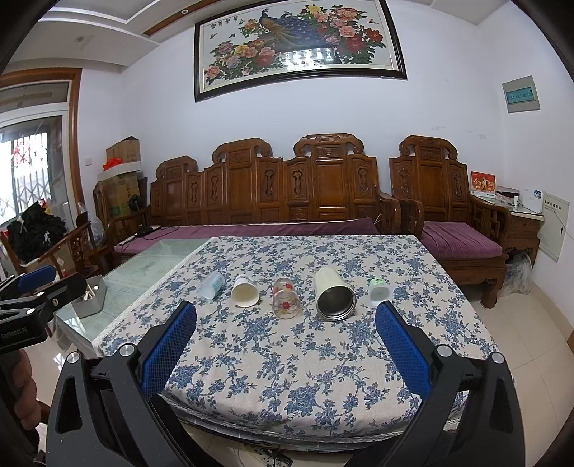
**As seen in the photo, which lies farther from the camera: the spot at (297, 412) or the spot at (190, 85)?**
spot at (190, 85)

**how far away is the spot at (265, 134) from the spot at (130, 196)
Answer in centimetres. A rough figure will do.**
147

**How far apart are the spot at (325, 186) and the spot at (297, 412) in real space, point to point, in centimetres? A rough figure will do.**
150

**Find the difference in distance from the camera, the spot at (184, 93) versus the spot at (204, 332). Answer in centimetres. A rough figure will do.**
114

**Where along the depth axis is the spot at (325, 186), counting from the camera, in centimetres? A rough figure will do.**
158

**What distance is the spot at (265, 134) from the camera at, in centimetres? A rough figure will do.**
162

